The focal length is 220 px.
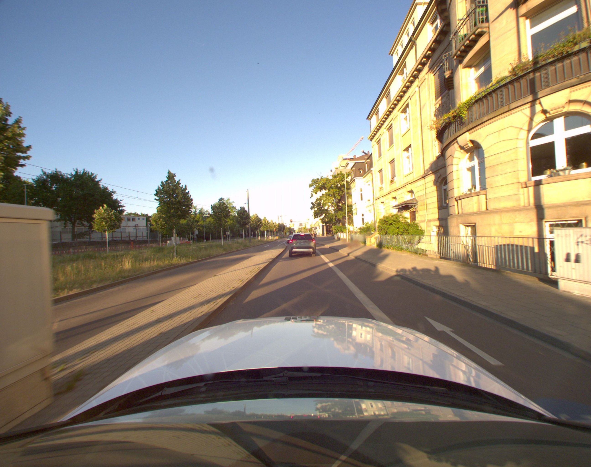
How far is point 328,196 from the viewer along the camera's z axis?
1623 inches

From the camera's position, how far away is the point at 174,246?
53.2 feet

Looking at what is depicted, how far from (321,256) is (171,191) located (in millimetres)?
11501

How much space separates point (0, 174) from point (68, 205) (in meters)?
48.7

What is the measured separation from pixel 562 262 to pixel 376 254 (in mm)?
9283

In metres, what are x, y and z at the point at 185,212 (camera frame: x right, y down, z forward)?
(-8.34, -1.41, 16.10)

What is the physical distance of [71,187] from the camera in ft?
141

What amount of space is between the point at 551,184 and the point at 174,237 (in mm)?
19592

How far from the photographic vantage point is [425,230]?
15.7m

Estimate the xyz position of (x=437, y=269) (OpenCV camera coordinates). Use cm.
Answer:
(497, 133, 798)

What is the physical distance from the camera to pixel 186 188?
16265 millimetres

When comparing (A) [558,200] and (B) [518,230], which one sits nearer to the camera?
(A) [558,200]

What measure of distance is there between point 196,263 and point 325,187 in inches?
1355

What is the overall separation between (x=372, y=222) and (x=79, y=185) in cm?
5353

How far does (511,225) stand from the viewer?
781cm

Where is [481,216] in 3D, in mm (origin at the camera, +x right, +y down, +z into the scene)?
(7208, -595, 8767)

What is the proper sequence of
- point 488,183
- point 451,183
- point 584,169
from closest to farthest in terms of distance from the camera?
point 584,169 < point 488,183 < point 451,183

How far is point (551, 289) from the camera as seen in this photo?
4.90m

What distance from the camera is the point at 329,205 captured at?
40320 mm

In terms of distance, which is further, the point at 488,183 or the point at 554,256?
the point at 488,183

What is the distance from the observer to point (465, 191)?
10.2 meters

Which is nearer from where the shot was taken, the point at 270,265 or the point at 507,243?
the point at 507,243

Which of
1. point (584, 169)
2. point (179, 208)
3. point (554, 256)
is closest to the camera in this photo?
point (554, 256)
